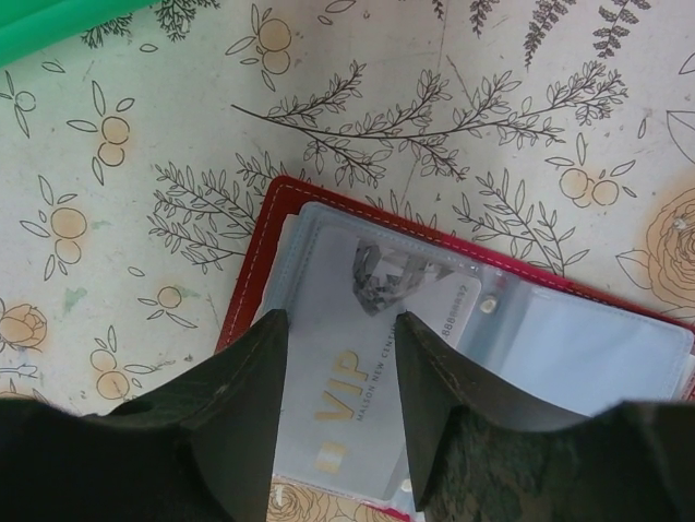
distance gripper fingertips→the card holder at x=252, y=261?
Options: 7.9 cm | 3.7 cm
3.7 cm

Estimate the camera's range to the grey credit card marked VIP at x=339, y=380.
Options: 27.2 cm | 8.8 cm | 15.5 cm | 5.0 cm
15.5 cm

